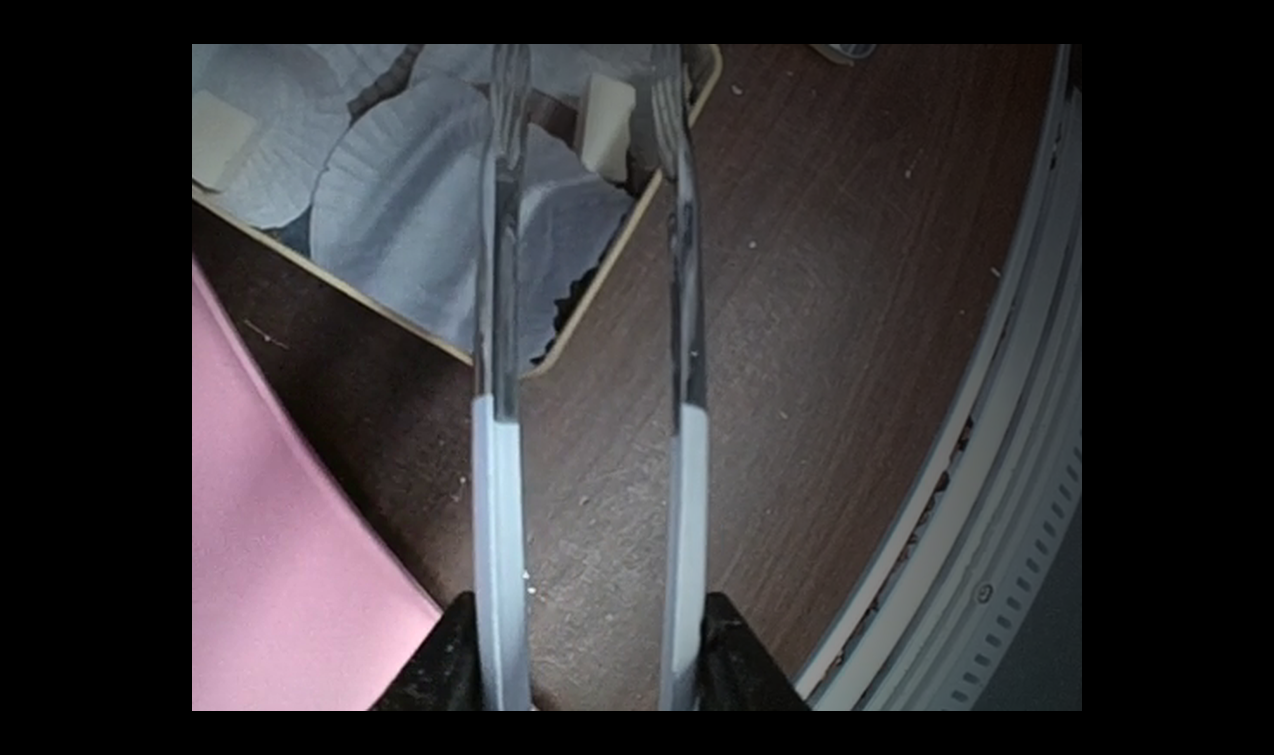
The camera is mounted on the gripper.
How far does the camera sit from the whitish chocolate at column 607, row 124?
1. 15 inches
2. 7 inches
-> 2. 7 inches
